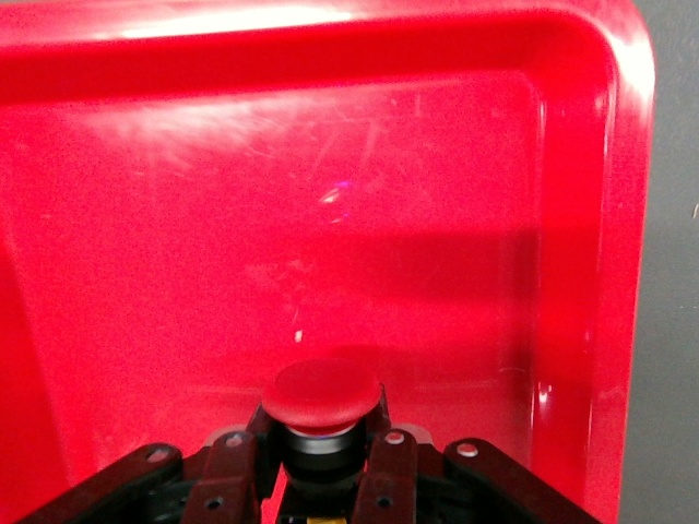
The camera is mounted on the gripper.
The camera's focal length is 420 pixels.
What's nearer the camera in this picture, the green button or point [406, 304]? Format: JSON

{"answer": null}

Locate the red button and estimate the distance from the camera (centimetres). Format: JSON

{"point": [323, 393], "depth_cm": 13}

